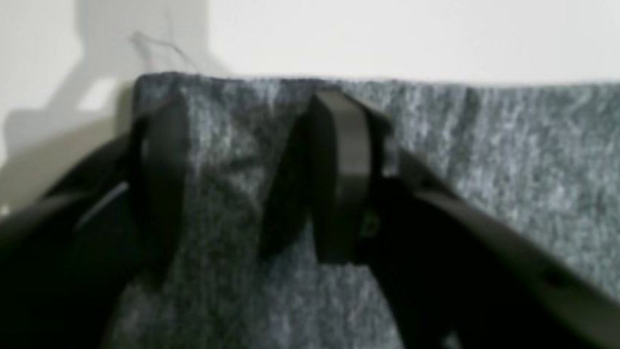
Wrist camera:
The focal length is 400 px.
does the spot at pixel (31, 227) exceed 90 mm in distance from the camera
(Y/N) N
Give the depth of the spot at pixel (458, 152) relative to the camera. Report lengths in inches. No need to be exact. Approx. 5 in
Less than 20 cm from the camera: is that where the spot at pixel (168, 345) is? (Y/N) Y
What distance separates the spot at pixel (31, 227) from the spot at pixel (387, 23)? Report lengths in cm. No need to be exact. Approx. 10 cm
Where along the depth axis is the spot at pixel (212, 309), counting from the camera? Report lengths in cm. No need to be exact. Approx. 11 cm
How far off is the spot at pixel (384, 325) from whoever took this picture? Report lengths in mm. Approx. 115 mm
